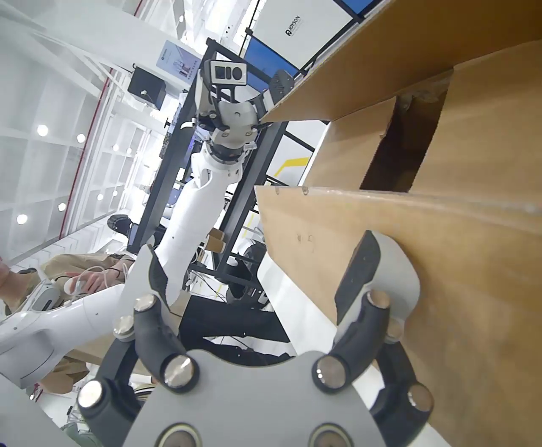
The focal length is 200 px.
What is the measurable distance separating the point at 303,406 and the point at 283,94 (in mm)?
317

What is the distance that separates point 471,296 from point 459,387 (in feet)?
0.145

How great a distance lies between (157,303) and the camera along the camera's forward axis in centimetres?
7.6

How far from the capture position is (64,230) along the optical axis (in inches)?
159.89

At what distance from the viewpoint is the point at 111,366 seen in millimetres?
68

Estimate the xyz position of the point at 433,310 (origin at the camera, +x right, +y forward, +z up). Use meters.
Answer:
(0.072, 0.084, -0.037)

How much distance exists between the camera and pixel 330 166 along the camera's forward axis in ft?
0.876

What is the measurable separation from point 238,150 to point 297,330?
393mm

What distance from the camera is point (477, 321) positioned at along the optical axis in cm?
6.8

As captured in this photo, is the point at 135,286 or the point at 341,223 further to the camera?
the point at 341,223

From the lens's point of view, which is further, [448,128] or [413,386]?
[448,128]

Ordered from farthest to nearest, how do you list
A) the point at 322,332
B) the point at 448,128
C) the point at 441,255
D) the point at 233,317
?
the point at 233,317
the point at 322,332
the point at 448,128
the point at 441,255

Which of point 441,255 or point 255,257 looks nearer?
point 441,255

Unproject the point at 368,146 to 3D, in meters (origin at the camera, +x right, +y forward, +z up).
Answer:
(0.108, 0.208, 0.080)

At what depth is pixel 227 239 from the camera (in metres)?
0.883

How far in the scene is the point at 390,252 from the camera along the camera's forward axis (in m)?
0.082

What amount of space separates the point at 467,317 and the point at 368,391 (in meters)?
0.289

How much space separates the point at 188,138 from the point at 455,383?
955mm

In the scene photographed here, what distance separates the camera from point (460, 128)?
0.408ft

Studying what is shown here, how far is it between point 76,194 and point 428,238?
5.577 meters

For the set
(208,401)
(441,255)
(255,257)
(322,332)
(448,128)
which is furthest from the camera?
(255,257)

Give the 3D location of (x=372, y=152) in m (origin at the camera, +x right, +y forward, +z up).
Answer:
(0.109, 0.201, 0.072)

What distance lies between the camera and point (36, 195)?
10.850 feet
